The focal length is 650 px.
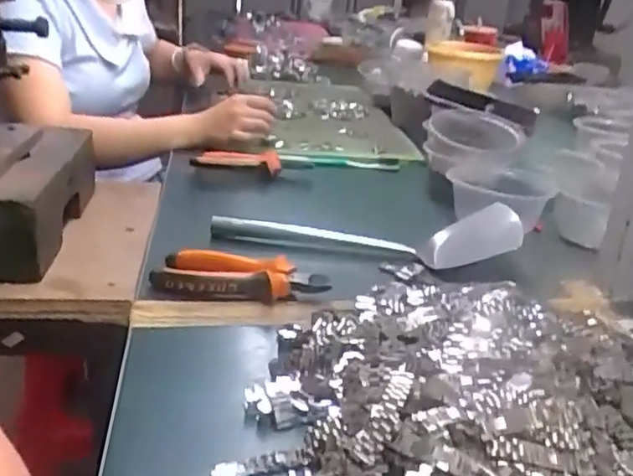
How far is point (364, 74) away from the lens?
1.696 metres

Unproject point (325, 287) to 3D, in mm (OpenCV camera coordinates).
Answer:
(8, 43, 556)

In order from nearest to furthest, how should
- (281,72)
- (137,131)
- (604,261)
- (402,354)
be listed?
(402,354) < (604,261) < (137,131) < (281,72)

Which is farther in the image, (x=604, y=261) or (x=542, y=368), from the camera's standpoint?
(x=604, y=261)

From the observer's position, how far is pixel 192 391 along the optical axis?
0.444 metres

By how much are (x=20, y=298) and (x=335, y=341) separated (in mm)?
287

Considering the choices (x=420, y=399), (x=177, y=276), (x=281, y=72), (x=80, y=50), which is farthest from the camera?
(x=281, y=72)

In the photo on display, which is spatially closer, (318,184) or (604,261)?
(604,261)

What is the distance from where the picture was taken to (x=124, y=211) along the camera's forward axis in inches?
33.23

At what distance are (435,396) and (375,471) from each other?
5.6 centimetres

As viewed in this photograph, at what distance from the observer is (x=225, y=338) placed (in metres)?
0.507

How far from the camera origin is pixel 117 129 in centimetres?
104.2

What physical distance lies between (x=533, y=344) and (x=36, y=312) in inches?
16.22

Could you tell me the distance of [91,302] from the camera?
22.56 inches

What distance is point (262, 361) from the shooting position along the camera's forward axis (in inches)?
18.99

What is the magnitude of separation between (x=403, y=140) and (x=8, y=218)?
839mm

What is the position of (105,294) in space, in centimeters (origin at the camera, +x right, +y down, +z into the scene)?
(-19.1, 5.1, 58.8)

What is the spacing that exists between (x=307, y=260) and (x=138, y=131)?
497 millimetres

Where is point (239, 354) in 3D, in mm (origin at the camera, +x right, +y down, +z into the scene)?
(-58, 87, 490)

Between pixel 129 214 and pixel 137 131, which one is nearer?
pixel 129 214

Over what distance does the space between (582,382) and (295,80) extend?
55.26 inches

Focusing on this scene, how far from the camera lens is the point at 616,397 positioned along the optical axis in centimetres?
43.6

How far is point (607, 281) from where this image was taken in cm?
62.0
